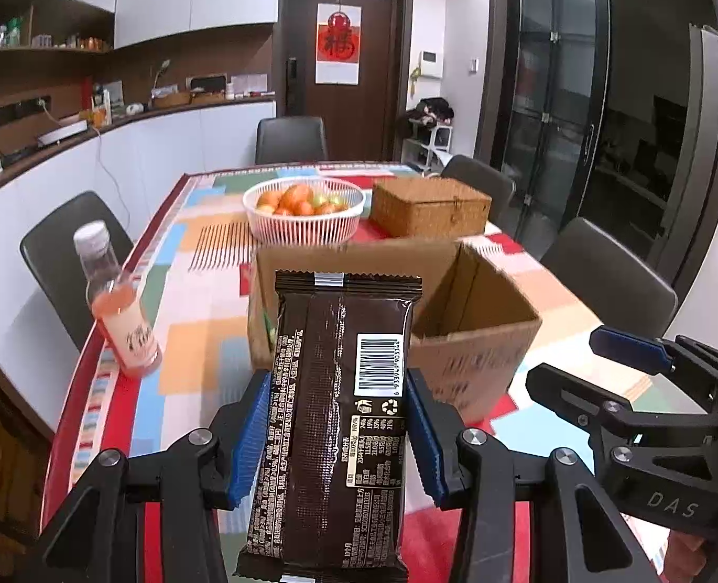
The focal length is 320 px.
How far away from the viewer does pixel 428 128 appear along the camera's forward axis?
2.013 metres

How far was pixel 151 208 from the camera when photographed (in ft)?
5.685

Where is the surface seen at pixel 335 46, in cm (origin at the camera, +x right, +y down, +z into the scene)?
(-14.0, -181.0, 187.8)

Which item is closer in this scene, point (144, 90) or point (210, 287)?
point (210, 287)

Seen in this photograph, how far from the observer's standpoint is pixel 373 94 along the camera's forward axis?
7.209 feet

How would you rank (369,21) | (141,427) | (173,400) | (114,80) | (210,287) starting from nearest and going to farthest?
(141,427), (173,400), (210,287), (114,80), (369,21)

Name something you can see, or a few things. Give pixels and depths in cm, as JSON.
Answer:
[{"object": "pink drink bottle", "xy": [118, 305], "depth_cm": 27.4}, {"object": "open cardboard box", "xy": [471, 352], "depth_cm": 22.7}, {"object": "dark brown snack packet", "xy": [335, 410], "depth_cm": 10.3}, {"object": "wicker box", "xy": [430, 208], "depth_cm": 62.0}]

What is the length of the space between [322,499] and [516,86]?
215.5cm

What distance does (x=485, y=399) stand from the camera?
0.284 metres

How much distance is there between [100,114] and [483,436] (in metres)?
1.930

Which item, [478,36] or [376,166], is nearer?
[376,166]

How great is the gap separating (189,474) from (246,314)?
1.333ft

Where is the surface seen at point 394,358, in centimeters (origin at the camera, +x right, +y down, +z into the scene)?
(1.3, 2.4, 11.4)

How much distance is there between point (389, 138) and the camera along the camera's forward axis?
236.5cm

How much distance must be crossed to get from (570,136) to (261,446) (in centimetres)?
180.4

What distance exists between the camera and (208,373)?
13.87 inches

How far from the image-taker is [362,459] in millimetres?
95

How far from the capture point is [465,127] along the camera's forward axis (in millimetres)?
1926
